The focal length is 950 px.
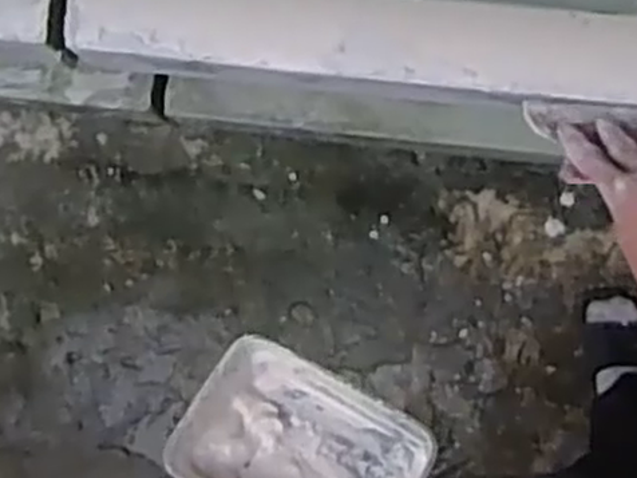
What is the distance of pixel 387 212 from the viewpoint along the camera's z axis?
5.068 feet

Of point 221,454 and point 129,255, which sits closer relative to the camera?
point 221,454

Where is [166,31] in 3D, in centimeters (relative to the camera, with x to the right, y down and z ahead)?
(-12.9, -17.6, 82.0)

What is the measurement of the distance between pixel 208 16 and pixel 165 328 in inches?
34.52

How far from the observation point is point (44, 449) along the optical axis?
160.1 cm

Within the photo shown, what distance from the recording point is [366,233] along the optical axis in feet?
5.077

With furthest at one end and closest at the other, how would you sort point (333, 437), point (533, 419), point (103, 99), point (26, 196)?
point (26, 196)
point (533, 419)
point (103, 99)
point (333, 437)

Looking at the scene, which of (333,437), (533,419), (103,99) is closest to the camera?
(333,437)

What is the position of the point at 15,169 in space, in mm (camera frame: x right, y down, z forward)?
(-519, -118, 1646)

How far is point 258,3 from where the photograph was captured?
0.798 meters

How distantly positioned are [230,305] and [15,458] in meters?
0.450

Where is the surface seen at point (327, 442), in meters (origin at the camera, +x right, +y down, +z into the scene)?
(0.006, 0.142, 0.654)

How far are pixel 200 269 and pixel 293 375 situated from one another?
0.948 m

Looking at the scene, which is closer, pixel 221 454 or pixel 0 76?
pixel 221 454

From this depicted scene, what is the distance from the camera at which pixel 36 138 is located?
1652 mm

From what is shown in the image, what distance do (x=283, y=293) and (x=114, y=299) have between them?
29.1 centimetres

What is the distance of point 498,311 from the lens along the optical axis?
1509mm

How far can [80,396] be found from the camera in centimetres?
160.4

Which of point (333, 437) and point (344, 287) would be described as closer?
point (333, 437)

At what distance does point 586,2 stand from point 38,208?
1.281 meters

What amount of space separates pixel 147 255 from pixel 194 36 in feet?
2.754

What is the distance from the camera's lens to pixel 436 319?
1.519 meters

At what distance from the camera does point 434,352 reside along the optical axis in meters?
1.518
